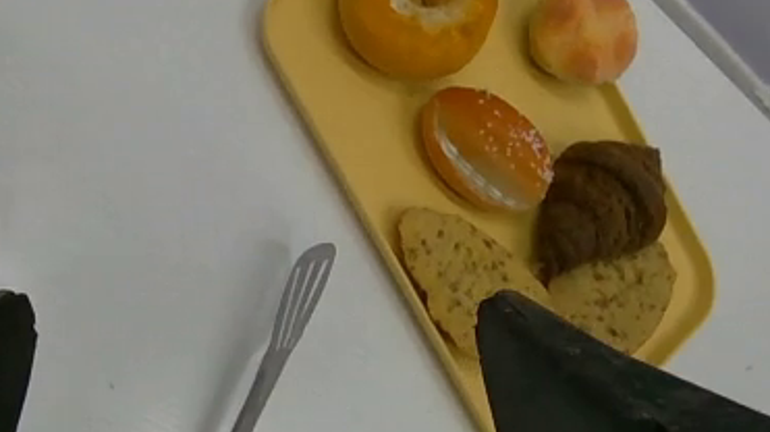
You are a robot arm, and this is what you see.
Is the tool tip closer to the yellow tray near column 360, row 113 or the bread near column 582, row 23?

The yellow tray.

